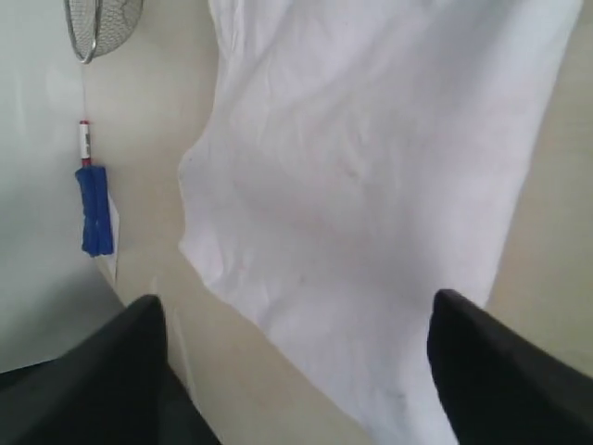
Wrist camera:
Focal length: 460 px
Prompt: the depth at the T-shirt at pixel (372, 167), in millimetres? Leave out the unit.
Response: 243

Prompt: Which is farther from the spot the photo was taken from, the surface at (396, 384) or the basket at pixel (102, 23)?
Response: basket at pixel (102, 23)

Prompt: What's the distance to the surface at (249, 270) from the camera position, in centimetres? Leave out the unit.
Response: 37.0

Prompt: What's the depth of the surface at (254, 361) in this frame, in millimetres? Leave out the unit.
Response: 375

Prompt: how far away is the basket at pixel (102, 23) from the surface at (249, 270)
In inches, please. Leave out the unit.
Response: 12.0

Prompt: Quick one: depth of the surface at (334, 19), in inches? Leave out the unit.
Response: 10.2

